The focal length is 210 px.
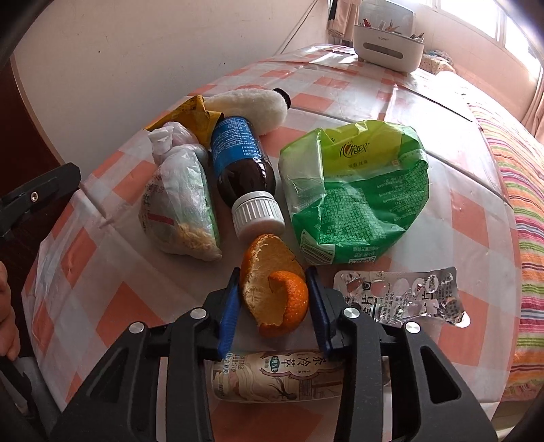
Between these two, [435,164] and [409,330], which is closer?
[409,330]

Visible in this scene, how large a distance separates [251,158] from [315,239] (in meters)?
0.067

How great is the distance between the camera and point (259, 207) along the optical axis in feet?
0.388

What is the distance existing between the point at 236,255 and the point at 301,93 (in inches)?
10.64

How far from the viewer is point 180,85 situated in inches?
17.84

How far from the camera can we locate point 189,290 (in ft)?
0.416

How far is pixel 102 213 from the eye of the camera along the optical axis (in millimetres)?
173

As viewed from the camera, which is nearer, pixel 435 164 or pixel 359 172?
pixel 359 172

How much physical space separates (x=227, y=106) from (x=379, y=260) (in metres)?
0.173

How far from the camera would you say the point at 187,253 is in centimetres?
12.6

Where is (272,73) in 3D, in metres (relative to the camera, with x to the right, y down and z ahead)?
(-0.002, -0.303, 0.345)

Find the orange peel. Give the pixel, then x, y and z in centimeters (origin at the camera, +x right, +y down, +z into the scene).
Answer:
(274, 299), at (0.1, 3.6, 9.6)

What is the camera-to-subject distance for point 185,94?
0.488 m

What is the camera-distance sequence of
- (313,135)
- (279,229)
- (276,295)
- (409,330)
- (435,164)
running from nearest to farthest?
(409,330), (276,295), (279,229), (313,135), (435,164)

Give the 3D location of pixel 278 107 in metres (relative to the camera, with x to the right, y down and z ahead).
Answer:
(0.005, -0.110, 0.176)

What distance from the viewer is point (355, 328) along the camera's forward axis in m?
0.066

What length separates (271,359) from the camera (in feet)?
0.263

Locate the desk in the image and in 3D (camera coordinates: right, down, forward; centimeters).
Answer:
[112, 306], at (-12.6, 6.6, 11.9)

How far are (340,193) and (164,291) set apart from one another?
5.49 inches
